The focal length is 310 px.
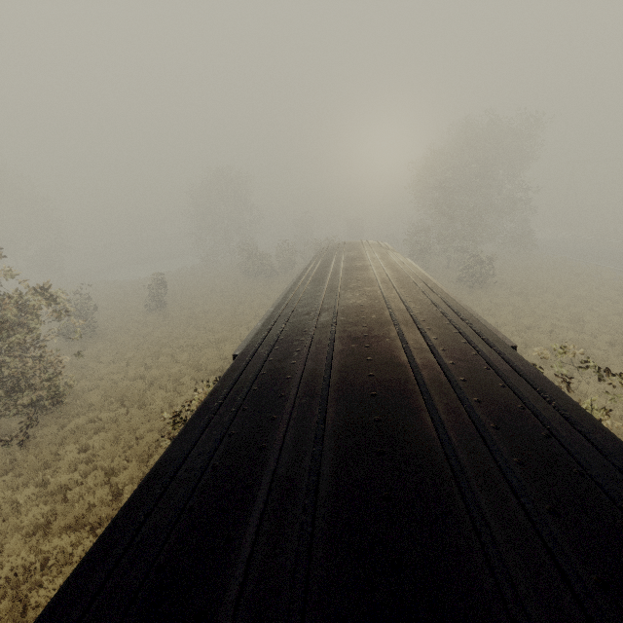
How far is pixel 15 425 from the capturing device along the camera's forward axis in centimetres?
1212

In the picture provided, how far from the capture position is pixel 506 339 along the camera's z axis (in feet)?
13.3

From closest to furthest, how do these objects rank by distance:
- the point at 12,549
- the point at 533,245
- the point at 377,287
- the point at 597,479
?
the point at 597,479, the point at 377,287, the point at 12,549, the point at 533,245

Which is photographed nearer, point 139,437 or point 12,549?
point 12,549

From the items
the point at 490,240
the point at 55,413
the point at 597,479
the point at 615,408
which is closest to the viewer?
the point at 597,479

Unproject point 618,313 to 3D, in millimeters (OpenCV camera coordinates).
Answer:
(17685, 140, 17938)

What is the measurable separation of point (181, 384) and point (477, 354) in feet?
47.0

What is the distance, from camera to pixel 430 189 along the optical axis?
2994 cm

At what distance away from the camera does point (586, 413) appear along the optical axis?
100 inches

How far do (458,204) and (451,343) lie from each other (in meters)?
32.3

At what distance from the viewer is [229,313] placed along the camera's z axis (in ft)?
79.5

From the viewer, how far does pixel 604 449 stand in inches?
82.8

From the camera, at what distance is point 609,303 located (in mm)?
18594

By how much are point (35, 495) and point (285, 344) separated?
1019cm

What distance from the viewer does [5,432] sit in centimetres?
1220

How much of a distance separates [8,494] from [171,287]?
3002 cm

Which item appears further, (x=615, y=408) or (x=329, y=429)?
(x=615, y=408)

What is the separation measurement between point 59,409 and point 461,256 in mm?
31862

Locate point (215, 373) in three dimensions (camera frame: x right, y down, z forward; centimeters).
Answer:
(-466, 300, 1512)

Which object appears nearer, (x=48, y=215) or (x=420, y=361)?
(x=420, y=361)

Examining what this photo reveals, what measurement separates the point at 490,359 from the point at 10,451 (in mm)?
15313
